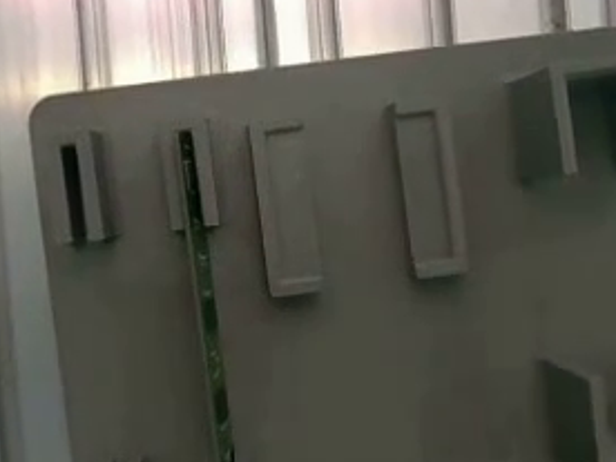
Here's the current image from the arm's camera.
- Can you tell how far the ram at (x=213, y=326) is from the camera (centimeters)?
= 29.1
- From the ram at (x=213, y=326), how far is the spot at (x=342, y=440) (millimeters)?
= 58
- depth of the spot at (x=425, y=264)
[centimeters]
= 29.0
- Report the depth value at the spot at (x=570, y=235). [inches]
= 12.0
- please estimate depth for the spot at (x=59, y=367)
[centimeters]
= 29.2
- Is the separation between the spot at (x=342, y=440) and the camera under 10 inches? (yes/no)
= No
